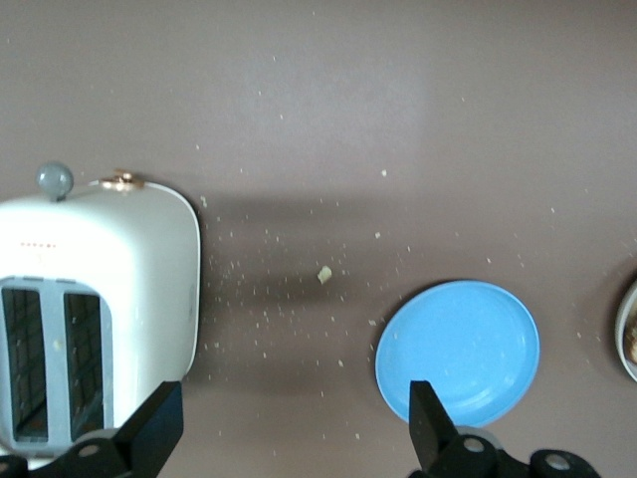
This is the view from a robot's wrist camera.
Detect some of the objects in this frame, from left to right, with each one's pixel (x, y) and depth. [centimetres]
1. white toaster: [100, 280]; 26.6 cm
2. bread crumb: [324, 274]; 44.4 cm
3. blue plate: [477, 344]; 47.2 cm

